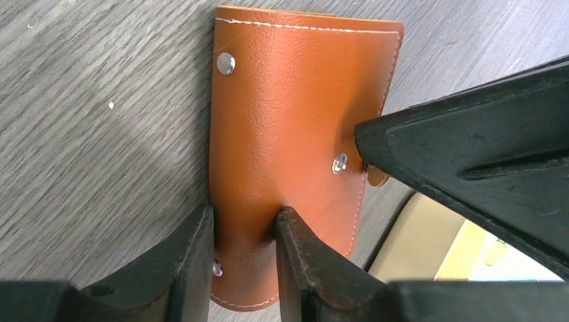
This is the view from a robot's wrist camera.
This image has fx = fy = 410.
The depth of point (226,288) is 15 cm.
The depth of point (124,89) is 12 cm.
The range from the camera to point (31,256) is 11 cm.
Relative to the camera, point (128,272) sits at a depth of 8 cm.
